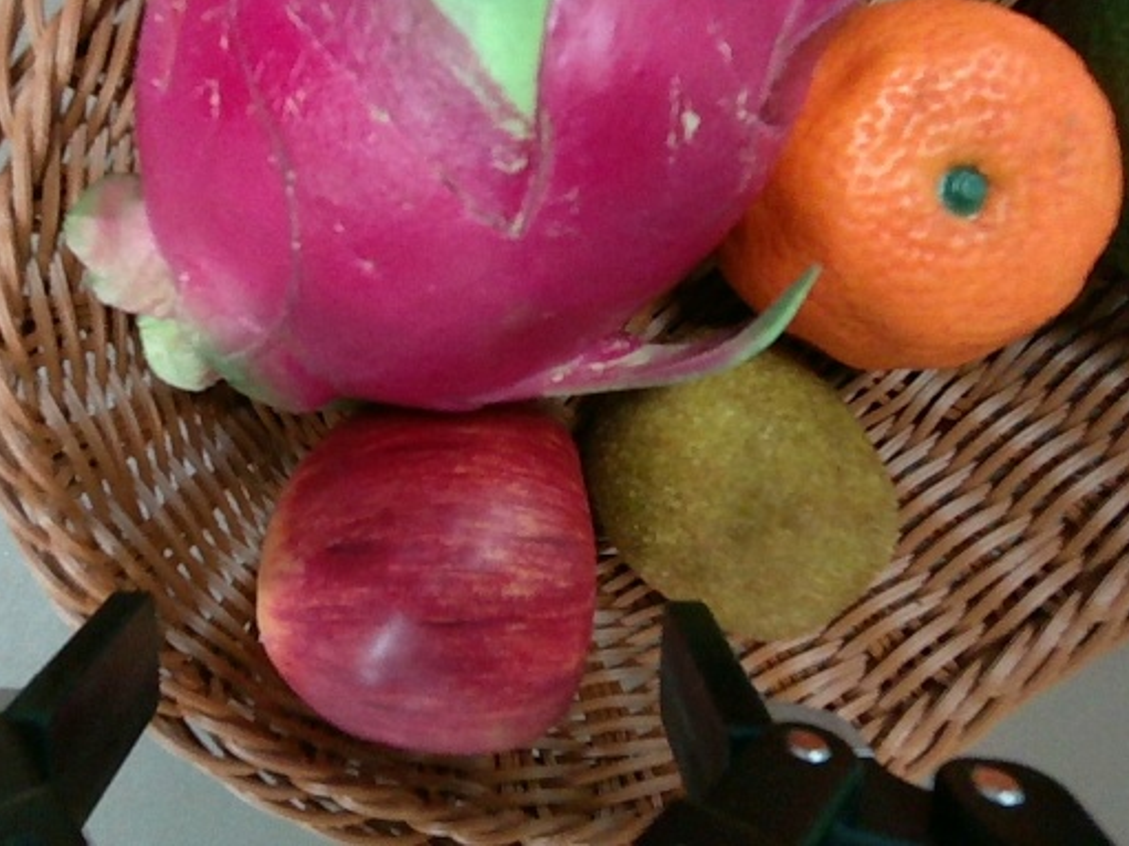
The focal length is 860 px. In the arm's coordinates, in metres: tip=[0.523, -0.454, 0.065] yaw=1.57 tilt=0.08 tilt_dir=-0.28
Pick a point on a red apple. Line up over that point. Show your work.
Red apple: at (425, 590)
Spot straight below the gripper: (410, 649)
Gap right in the image: about 0.004 m
Gap up in the image: about 0.019 m
Image right, in the arm's axes = (cos(yaw), sin(yaw)) = (cos(1.57), sin(1.57)) = (0.001, 1.000)
Image up, in the arm's axes = (-sin(yaw), cos(yaw)) = (-1.000, 0.001)
Move = gap right * image right + gap up * image up = 0.004 * (0.001, 1.000) + 0.019 * (-1.000, 0.001) = (-0.019, 0.004) m
Goal = tip + move = (0.523, -0.454) + (-0.019, 0.004) = (0.504, -0.450) m
Distance to move = sqrt((-0.019)^2 + 0.004^2) = 0.019 m
Already lined up (within 0.02 m)? 0.019 < 0.02, so yes
